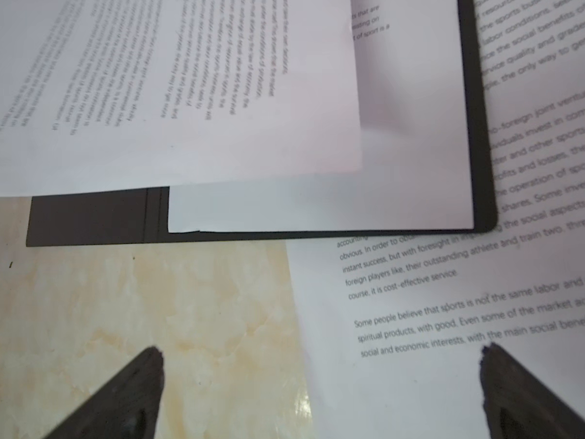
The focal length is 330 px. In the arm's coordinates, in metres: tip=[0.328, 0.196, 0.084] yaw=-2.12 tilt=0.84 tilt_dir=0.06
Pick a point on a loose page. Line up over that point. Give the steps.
Loose page: at (411, 391)
Where the gripper would land: (396, 318)
Offset right in the image ≈ 0.006 m
Offset up in the image ≈ -0.028 m
Image right, in the arm's axes = (cos(yaw), sin(yaw)) = (cos(-2.12), sin(-2.12)) = (-0.522, -0.853)
Image up, in the arm's axes = (-sin(yaw), cos(yaw)) = (0.853, -0.522)
Move = offset right × image right + offset up × image up = 0.006 × (-0.522, -0.853) + (-0.028) × (0.853, -0.522) = (-0.027, 0.009) m
Goal = tip + move = (0.328, 0.196) + (-0.027, 0.009) = (0.301, 0.205) m
Length of the move = √((-0.027)² + 0.009²) = 0.028 m
Lined up before moving (within 0.02 m)? 0.028 ≥ 0.02, so no
